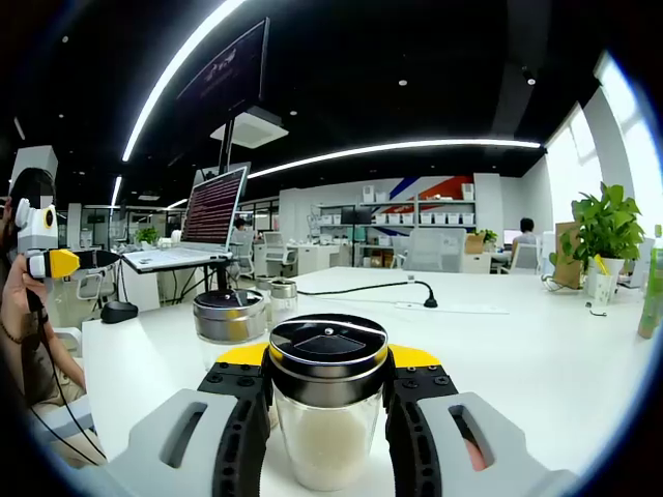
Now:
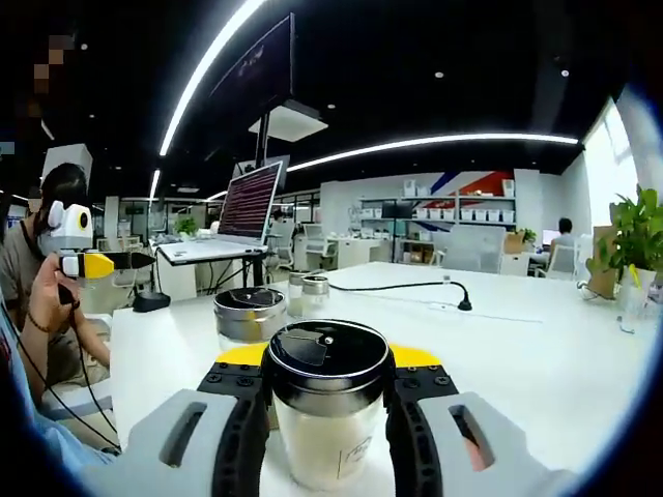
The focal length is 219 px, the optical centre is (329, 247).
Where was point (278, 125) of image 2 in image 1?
[240, 132]
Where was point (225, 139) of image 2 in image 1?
[190, 144]
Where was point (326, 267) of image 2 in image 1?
[287, 275]
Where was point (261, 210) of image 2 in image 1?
[225, 217]
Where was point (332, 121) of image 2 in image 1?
[292, 128]
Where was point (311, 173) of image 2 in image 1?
[270, 180]
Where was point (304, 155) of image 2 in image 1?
[263, 162]
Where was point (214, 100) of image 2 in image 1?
[182, 104]
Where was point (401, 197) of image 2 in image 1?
[360, 203]
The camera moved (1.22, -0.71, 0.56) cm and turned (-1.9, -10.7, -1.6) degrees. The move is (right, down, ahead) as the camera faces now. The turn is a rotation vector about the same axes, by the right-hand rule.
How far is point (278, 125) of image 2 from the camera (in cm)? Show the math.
Same point in image 1: (240, 132)
Lens distortion: too large to triangulate
Depth: about 290.2 cm
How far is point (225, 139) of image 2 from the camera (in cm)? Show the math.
Same point in image 1: (190, 144)
Lens distortion: too large to triangulate
Depth: about 63.1 cm
